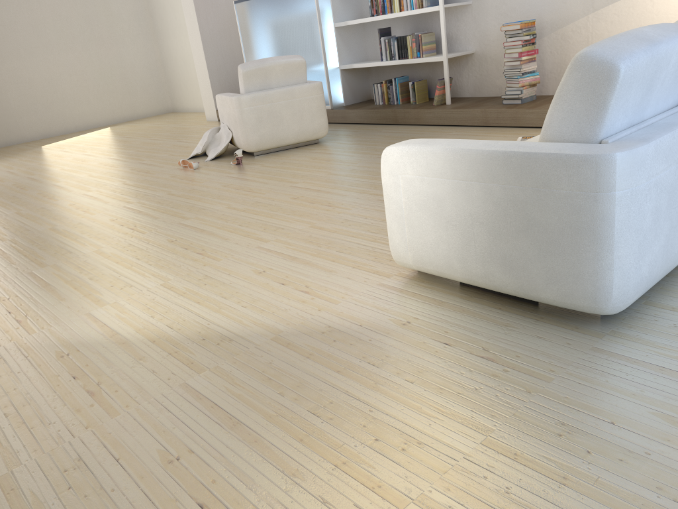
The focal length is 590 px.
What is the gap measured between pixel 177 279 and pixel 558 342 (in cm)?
175

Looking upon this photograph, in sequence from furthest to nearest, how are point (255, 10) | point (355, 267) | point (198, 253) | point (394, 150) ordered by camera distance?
point (255, 10), point (198, 253), point (355, 267), point (394, 150)

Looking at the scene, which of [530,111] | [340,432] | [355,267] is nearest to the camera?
[340,432]

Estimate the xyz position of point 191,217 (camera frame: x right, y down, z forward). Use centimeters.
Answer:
(-96, -24, 382)

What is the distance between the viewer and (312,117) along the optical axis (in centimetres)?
561

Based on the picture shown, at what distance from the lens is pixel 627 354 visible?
170cm

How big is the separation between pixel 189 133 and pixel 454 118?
3957 mm

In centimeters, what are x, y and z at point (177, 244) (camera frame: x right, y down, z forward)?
(-91, -5, 330)

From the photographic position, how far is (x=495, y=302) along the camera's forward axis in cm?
211

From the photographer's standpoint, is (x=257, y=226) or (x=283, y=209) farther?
(x=283, y=209)

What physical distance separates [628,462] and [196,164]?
471 centimetres

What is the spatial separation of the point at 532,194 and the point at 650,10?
3885 millimetres

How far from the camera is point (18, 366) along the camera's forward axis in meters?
2.16

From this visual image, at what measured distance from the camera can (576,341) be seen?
1797 mm

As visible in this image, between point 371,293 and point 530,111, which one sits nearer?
point 371,293

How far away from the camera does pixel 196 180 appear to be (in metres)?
4.91

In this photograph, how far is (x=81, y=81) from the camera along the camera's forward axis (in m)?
10.3

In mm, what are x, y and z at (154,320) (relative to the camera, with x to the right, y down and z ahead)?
(-746, 267, 2375)

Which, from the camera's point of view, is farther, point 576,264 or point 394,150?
point 394,150

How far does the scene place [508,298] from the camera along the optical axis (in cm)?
213

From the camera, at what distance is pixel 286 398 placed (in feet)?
5.66

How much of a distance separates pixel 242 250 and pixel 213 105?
6353 mm

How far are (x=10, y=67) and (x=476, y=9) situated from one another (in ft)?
25.4
